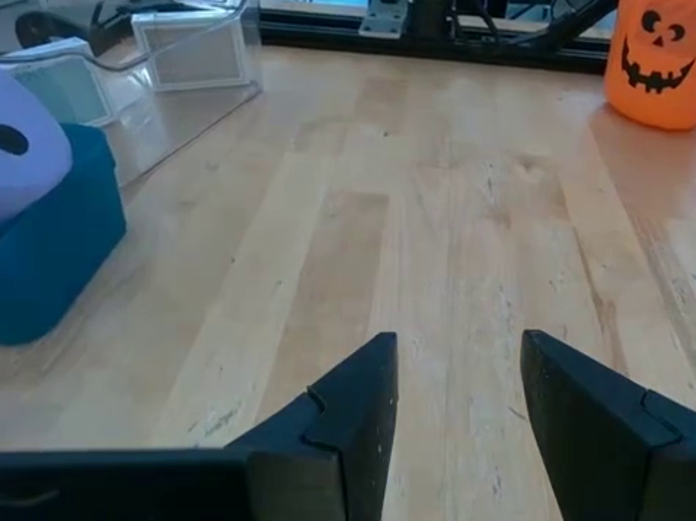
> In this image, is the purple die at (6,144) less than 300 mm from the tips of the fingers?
yes
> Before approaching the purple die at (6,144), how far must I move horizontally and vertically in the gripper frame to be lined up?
206 mm left / 33 mm up
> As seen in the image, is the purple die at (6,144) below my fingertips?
no
